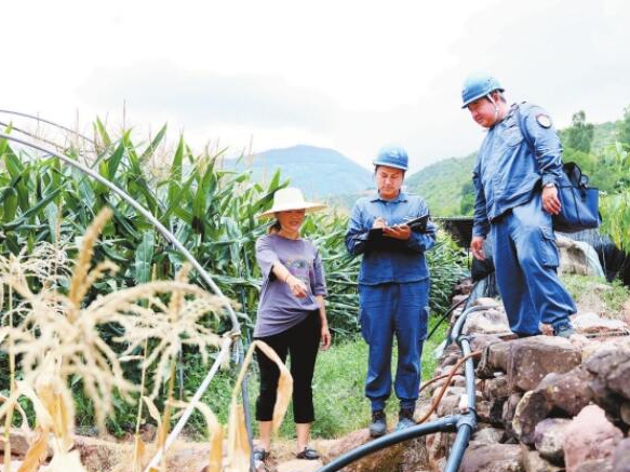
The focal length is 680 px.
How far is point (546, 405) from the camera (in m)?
2.086
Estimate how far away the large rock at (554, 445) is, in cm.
187.1
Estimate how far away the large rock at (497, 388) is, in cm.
282.6
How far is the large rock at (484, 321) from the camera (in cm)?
540.6
